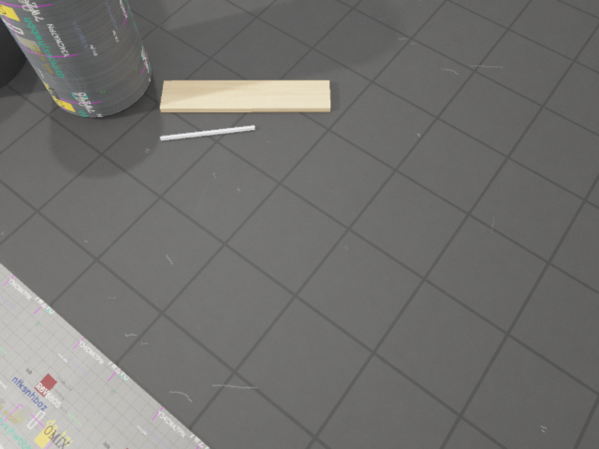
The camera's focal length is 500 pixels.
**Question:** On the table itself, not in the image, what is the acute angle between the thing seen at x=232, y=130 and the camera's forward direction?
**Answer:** about 81°

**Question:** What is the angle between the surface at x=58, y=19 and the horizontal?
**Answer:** about 90°

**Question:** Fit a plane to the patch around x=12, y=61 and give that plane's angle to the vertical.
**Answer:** about 12°

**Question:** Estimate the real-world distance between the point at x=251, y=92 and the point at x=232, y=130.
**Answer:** about 4 cm

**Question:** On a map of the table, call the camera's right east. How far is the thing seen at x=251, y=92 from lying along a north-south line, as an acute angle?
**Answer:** about 89°

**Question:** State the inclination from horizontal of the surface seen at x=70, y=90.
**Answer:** about 90°

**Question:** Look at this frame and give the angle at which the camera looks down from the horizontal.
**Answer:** about 63°

